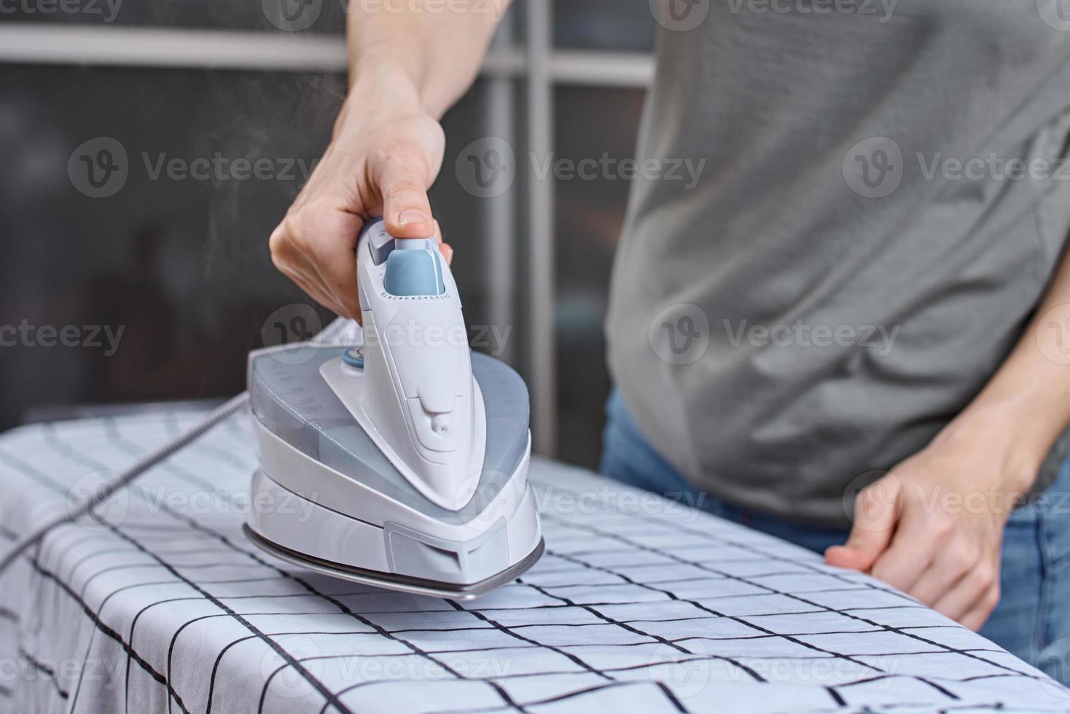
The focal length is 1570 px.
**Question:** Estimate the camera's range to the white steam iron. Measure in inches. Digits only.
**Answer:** 30.8

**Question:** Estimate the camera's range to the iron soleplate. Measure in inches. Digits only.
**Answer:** 30.2

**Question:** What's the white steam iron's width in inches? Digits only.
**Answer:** 5.4

